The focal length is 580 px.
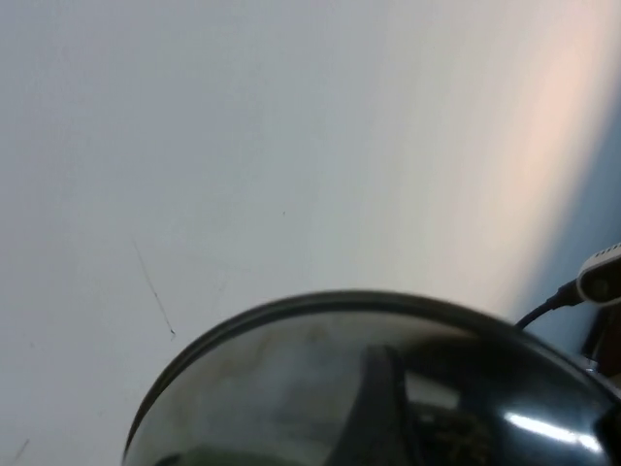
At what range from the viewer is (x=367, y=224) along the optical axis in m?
0.599

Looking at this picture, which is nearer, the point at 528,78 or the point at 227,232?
the point at 227,232

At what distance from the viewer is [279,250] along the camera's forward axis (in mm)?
529

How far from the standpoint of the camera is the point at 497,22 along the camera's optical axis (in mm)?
618

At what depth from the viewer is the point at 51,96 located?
348 millimetres

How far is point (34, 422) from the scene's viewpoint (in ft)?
1.408

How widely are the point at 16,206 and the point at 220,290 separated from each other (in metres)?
0.184

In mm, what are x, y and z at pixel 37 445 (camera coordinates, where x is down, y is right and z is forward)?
(152, -200, 438)

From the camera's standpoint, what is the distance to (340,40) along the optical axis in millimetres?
480

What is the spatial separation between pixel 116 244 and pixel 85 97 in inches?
4.15

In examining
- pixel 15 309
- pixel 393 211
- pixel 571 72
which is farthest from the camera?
pixel 571 72

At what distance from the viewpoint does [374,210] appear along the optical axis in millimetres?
597

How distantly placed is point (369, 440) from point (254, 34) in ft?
1.273

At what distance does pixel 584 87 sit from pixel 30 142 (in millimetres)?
717

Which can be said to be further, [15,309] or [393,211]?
[393,211]

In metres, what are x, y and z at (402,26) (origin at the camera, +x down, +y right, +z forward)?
(-0.191, 0.085, 0.525)

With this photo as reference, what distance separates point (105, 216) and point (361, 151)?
0.251 meters

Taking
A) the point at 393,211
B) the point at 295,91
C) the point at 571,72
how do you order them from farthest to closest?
the point at 571,72 > the point at 393,211 > the point at 295,91

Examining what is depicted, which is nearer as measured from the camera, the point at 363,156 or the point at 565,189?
the point at 363,156

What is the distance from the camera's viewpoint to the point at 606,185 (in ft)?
3.234

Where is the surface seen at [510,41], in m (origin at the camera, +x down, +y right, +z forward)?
(-0.219, 0.223, 0.648)

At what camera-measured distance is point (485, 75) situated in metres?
0.639

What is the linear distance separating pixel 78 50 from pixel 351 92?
24.1cm
